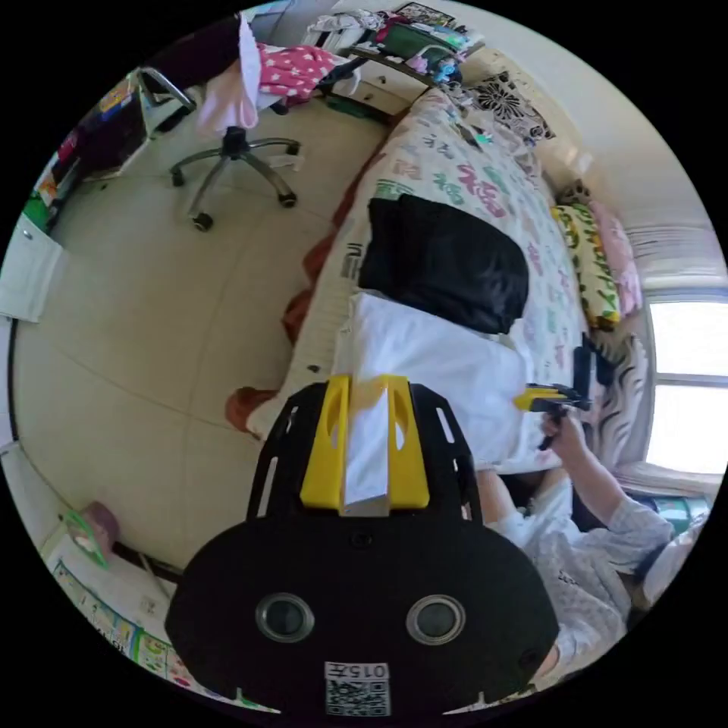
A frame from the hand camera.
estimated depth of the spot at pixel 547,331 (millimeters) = 475
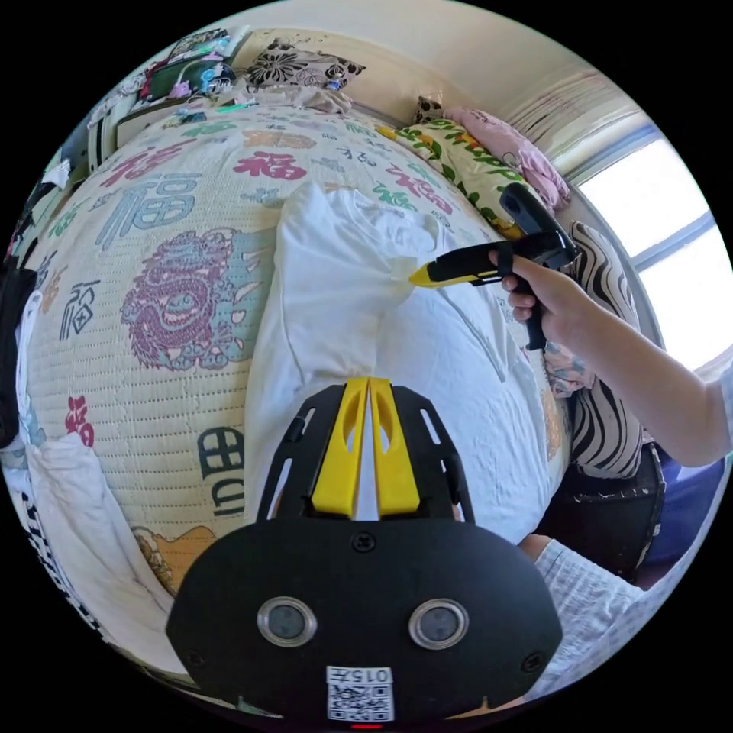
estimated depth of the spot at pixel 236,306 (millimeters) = 148
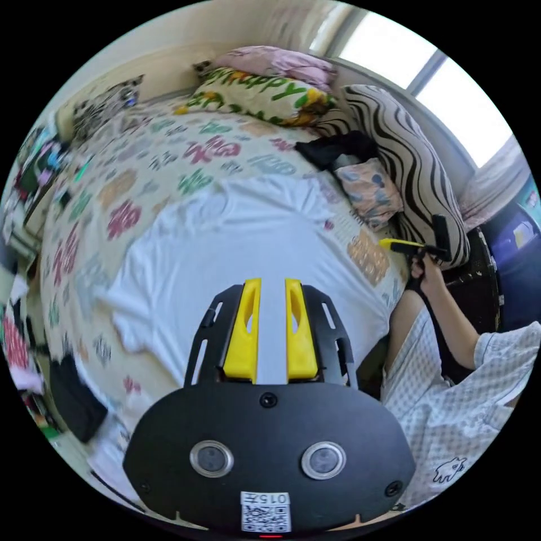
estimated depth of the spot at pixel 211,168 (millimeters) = 377
